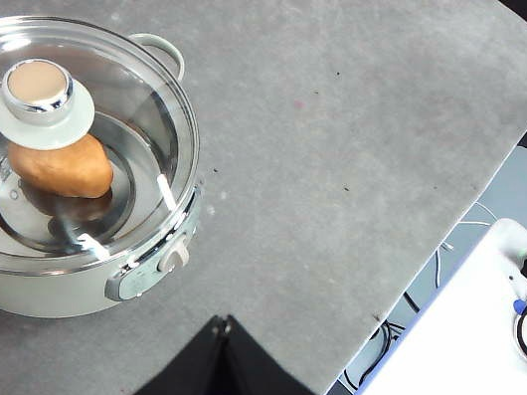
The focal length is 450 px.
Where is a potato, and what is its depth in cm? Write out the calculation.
Position in the image: (61, 165)
Endpoints: (18, 174), (111, 163)
Size in pixels = √((111 − 18)² + (174 − 163)²) = 94 px
Physical size ≈ 8.0 cm
Distance from the camera = focal length × physical size / size in pixels = 450 × 8.0 / 94 = 38.3 cm
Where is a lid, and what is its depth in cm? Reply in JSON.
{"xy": [47, 139], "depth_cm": 32.6}
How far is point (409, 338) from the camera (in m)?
0.498
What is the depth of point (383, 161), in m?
0.587
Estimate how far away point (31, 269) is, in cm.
32.2
